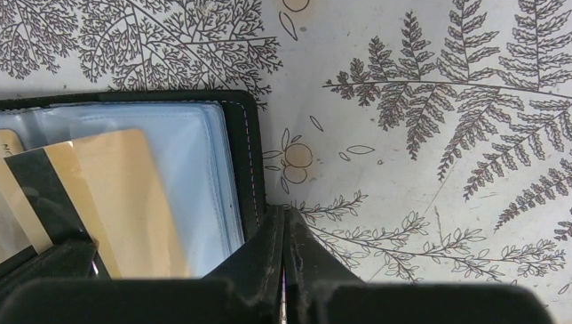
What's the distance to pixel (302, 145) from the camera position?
13.7 cm

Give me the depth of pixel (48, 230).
14.6 cm

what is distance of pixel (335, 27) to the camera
11.8 cm

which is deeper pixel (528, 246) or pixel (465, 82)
Pixel (528, 246)

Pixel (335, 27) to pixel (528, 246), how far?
10.8 cm

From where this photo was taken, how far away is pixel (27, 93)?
14.4 cm

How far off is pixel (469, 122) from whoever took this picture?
12.5 cm

